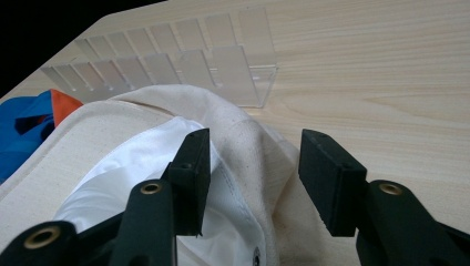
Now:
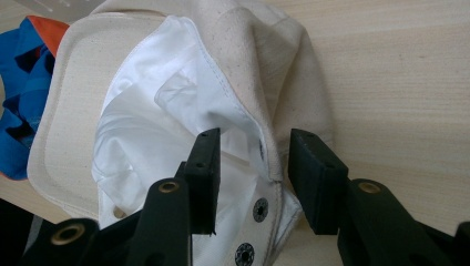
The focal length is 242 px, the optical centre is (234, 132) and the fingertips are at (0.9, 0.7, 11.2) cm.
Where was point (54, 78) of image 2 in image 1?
[44, 144]
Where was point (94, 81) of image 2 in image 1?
[83, 156]
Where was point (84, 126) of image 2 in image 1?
[48, 200]
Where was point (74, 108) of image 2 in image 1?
[48, 178]
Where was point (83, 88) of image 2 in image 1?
[68, 160]
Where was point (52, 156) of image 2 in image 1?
out of view
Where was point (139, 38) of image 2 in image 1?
[143, 128]
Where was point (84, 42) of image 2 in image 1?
[91, 120]
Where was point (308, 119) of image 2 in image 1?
[299, 240]
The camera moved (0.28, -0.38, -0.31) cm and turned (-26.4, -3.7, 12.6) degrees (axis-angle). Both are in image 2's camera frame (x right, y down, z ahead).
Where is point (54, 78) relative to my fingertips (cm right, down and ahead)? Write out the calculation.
Match in image 1: (44, 144)
Lens distortion: small
With the camera's turn undone = (44, 144) rotated by (26.4, 3.7, -12.6) degrees = (55, 72)
Parallax in y = 72 - 78 = -6 px, too small to triangulate
Depth ≈ 22.7 cm
Right of the camera ≈ -17.1 cm
Down from the camera ≈ -5.2 cm
Offset = (right, down, depth) - fingertips = (-17.1, -5.2, 22.7) - (0.9, 0.7, 11.2) = (-18.0, -5.9, 11.5) cm
Would closing now pinch that exact spot? no
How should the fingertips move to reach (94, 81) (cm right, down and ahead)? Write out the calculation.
Match in image 1: (83, 156)
Lens distortion: small
With the camera's turn undone = (83, 156) rotated by (26.4, 3.7, -12.6) degrees = (96, 75)
Parallax in y = 75 - 81 = -6 px, too small to triangulate
Depth ≈ 22.2 cm
Right of the camera ≈ -13.0 cm
Down from the camera ≈ -4.8 cm
Offset = (right, down, depth) - fingertips = (-13.0, -4.8, 22.2) - (0.9, 0.7, 11.2) = (-13.9, -5.5, 11.0) cm
Would closing now pinch that exact spot? no
